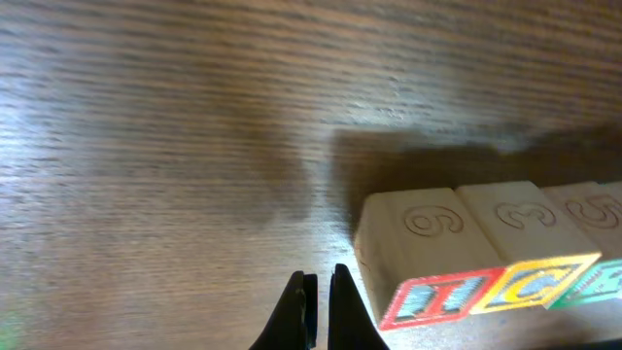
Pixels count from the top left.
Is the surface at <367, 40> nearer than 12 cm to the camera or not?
Yes
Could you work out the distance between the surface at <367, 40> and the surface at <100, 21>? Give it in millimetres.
51
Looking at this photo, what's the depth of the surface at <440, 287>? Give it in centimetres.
8.2
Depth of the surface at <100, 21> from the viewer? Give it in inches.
2.2
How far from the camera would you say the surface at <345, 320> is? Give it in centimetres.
6.6
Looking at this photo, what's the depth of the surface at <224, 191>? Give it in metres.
0.088
